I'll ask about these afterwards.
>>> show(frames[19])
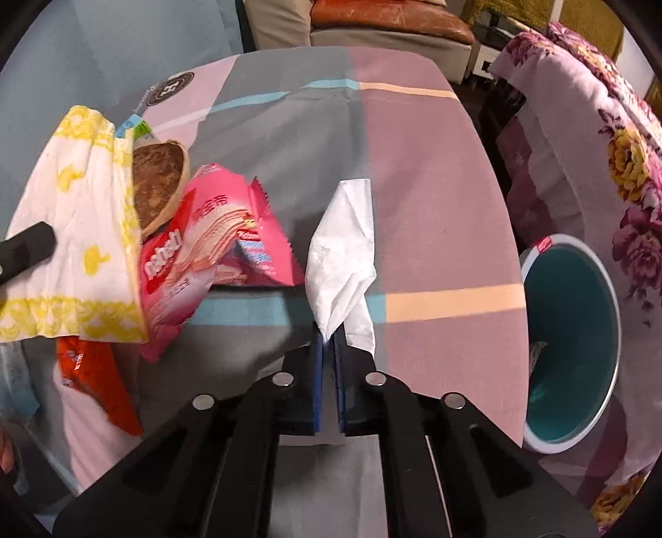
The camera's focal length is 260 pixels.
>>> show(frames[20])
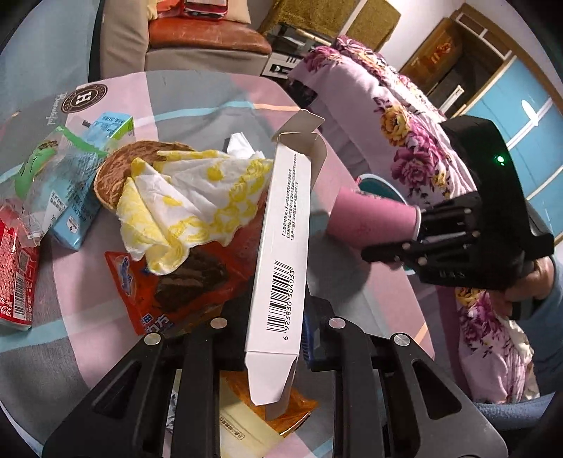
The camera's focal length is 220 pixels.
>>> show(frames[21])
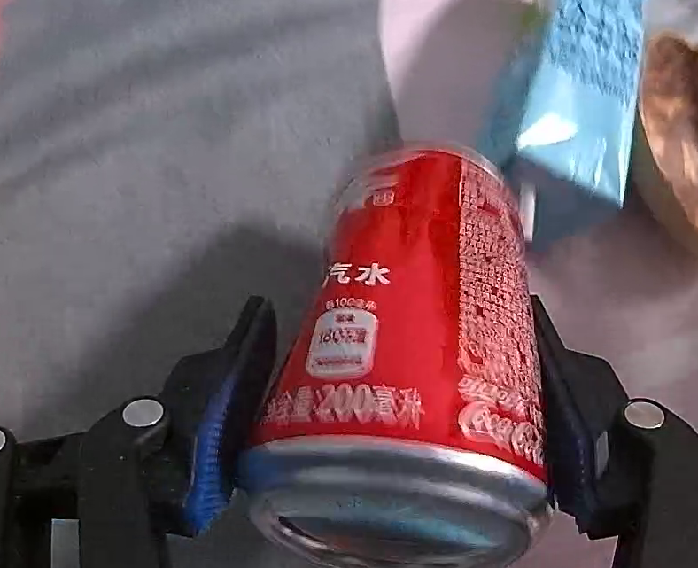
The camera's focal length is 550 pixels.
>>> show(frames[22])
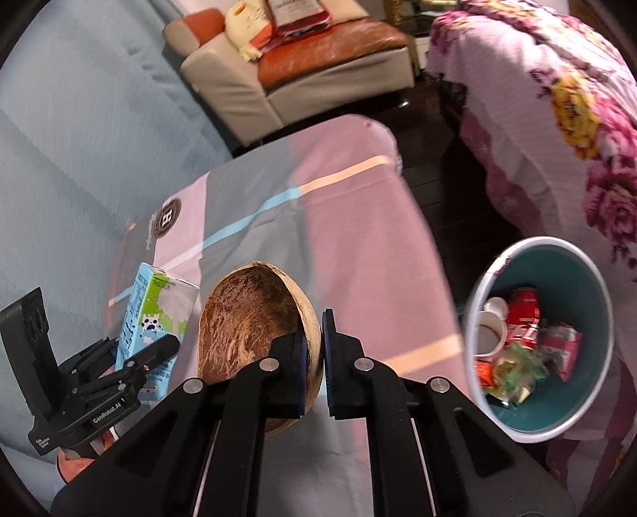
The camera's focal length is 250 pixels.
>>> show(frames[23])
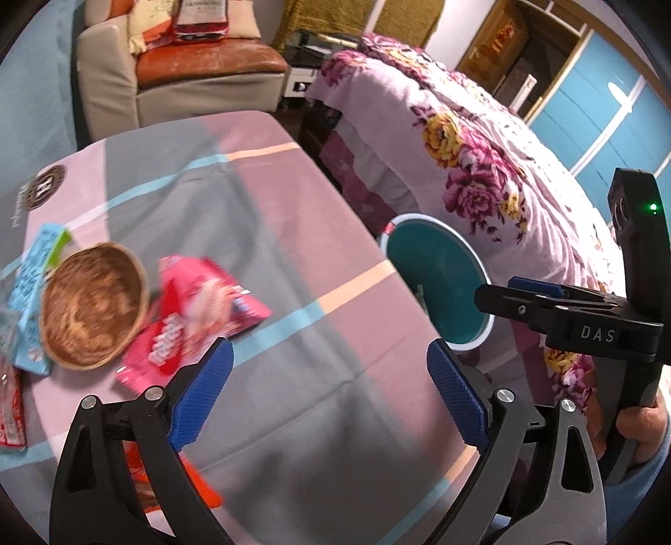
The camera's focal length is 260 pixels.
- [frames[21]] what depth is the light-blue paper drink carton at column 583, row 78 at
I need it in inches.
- The camera is separated from the light-blue paper drink carton at column 583, row 78 by 5.9 inches.
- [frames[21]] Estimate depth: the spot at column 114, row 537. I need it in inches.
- The range from the camera to the spot at column 114, row 537 is 2.3 inches.
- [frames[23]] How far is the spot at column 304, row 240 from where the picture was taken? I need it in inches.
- The estimated depth of the spot at column 304, row 240 from the camera is 9.7 inches.
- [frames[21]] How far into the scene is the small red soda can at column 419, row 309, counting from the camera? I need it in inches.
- The distance from the camera to the small red soda can at column 419, row 309 comes out to 3.4 inches.
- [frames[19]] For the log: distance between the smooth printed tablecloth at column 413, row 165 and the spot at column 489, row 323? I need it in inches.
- The 3D distance between the smooth printed tablecloth at column 413, row 165 and the spot at column 489, row 323 comes to 4.6 inches.
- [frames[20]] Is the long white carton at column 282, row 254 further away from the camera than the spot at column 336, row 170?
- nope
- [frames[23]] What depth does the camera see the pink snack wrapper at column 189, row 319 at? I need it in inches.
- The pink snack wrapper at column 189, row 319 lies at roughly 5.7 inches from the camera.
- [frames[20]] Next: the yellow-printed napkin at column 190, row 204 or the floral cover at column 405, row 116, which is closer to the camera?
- Between the floral cover at column 405, row 116 and the yellow-printed napkin at column 190, row 204, the nearer to the camera turns out to be the yellow-printed napkin.
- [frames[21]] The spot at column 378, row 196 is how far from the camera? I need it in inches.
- In camera coordinates, the spot at column 378, row 196 has a depth of 4.6 inches.
